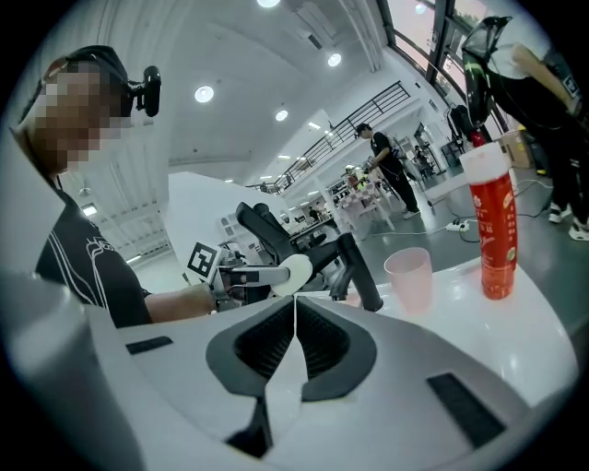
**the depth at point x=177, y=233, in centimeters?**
~225.0 centimeters.

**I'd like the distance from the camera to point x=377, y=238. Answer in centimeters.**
~190.6 centimeters.

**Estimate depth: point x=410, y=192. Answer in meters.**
~1.631 meters.

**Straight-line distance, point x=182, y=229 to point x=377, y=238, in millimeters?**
~3553 millimeters.

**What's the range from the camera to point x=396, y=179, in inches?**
~64.3 inches.

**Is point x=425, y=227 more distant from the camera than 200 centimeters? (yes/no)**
No.

